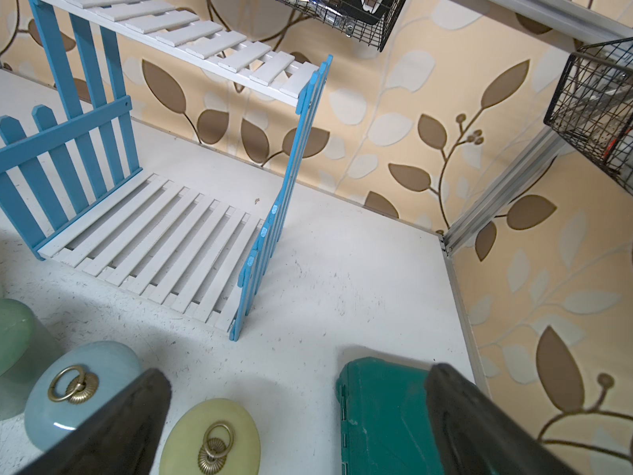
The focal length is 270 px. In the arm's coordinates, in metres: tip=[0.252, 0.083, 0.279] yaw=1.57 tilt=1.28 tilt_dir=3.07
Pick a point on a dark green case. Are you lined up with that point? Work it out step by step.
Dark green case: pixel (386, 431)
Going straight down, the gripper lands at: (239, 465)
Error right in the image ~ 0.159 m
Error up in the image ~ 0.038 m
Image right, in the arm's axes = (cos(yaw), sin(yaw)) = (cos(1.57), sin(1.57)) = (0.001, 1.000)
Image up, in the arm's axes = (-sin(yaw), cos(yaw)) = (-1.000, 0.001)
Move = error right * image right + error up * image up = 0.159 * (0.001, 1.000) + 0.038 * (-1.000, 0.001) = (-0.038, 0.159) m
New position = tip + move = (0.252, 0.083) + (-0.038, 0.159) = (0.214, 0.242) m
Length of the move = sqrt((-0.038)**2 + 0.159**2) = 0.163 m
Lined up (within 0.02 m)? 0.163 >= 0.02, so no
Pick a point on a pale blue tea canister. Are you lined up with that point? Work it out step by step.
Pale blue tea canister: pixel (98, 368)
Going straight down, the gripper lands at: (239, 465)
Error right in the image ~ -0.133 m
Error up in the image ~ 0.055 m
Image right, in the arm's axes = (cos(yaw), sin(yaw)) = (cos(1.57), sin(1.57)) = (0.001, 1.000)
Image up, in the arm's axes = (-sin(yaw), cos(yaw)) = (-1.000, 0.001)
Move = error right * image right + error up * image up = -0.133 * (0.001, 1.000) + 0.055 * (-1.000, 0.001) = (-0.055, -0.133) m
New position = tip + move = (0.252, 0.083) + (-0.055, -0.133) = (0.197, -0.050) m
Length of the move = sqrt((-0.055)**2 + (-0.133)**2) = 0.144 m
Lined up (within 0.02 m)? 0.144 >= 0.02, so no
